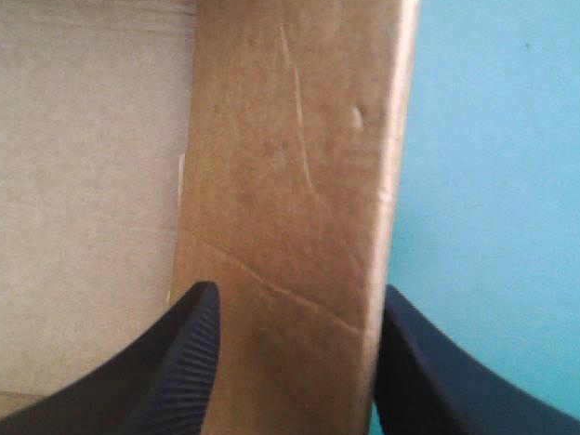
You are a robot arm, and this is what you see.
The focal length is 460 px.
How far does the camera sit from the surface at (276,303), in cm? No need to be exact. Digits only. 12
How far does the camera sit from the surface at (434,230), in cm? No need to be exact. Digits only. 19
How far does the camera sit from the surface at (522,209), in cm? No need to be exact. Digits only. 19
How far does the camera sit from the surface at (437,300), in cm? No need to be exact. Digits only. 20
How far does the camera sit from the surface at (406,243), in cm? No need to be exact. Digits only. 19
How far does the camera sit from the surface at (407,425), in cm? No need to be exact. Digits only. 9
